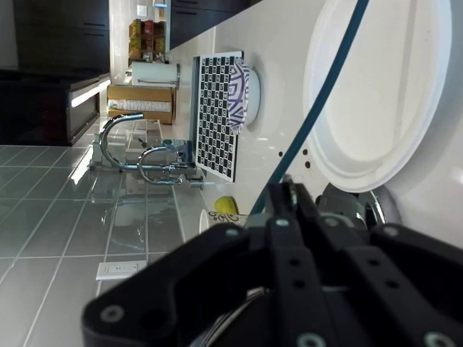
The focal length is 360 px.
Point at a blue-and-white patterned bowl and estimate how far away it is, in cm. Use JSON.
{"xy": [242, 118], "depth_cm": 73.6}
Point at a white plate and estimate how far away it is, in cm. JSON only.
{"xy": [374, 120], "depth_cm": 34.2}
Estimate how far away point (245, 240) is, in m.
0.121
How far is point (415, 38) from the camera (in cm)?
29.1
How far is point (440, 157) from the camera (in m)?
0.271
